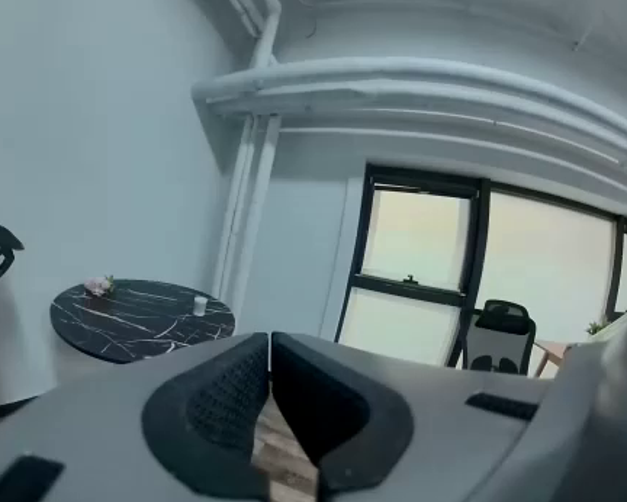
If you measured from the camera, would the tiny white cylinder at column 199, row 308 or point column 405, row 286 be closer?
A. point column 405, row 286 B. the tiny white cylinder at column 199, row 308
B
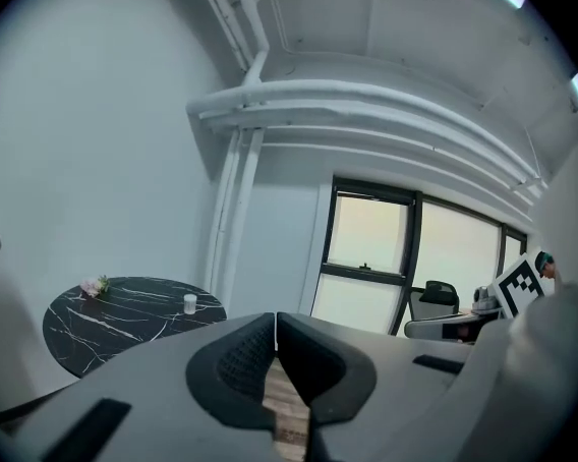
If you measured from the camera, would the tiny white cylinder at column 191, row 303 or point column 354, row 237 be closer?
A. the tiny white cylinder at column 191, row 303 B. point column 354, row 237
A
